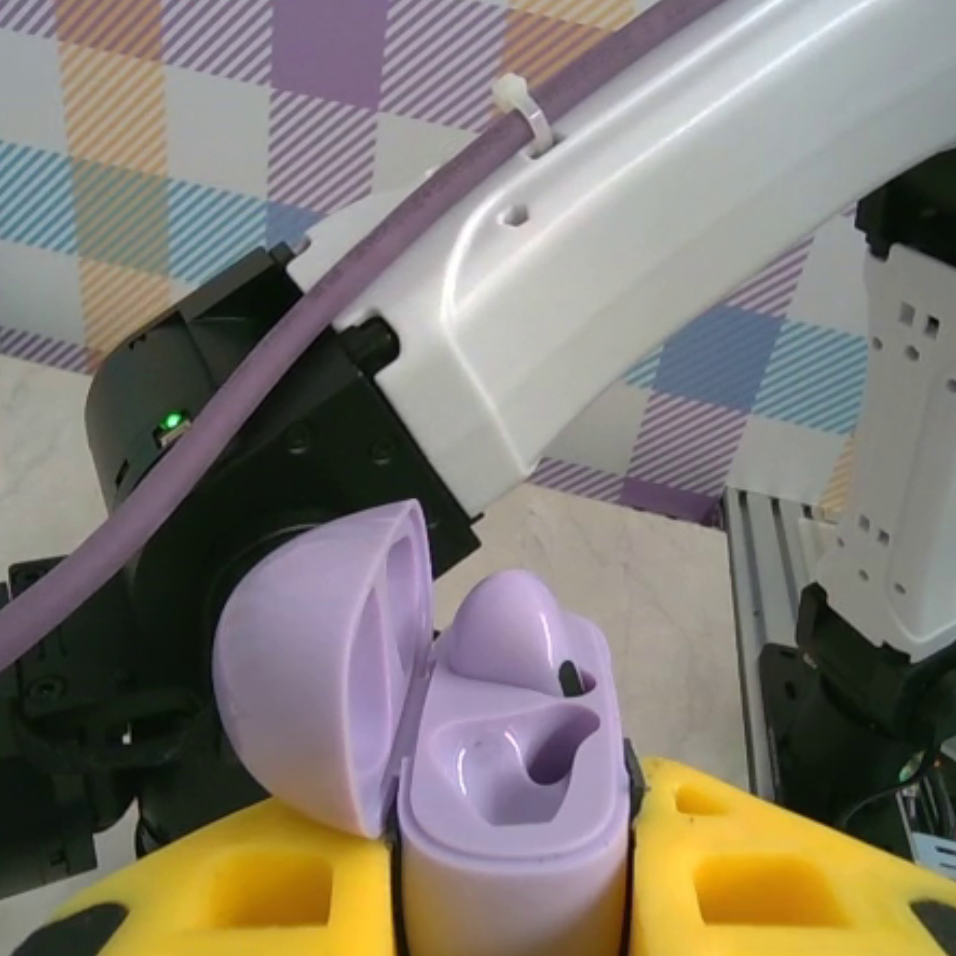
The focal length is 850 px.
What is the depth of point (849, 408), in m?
0.720
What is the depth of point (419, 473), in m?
0.170
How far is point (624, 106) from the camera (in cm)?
17.2
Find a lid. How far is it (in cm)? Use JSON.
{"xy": [322, 635], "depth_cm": 6.8}
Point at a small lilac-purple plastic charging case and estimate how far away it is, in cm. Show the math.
Location: (352, 715)
Edges: (297, 539), (618, 948)
Size in the image = √((618 - 297)² + (948 - 539)²) = 520 px
Actual size ≈ 4.4 cm
Depth = focal length · actual size / size in the image = 850 · 4.4 / 520 = 7.2 cm
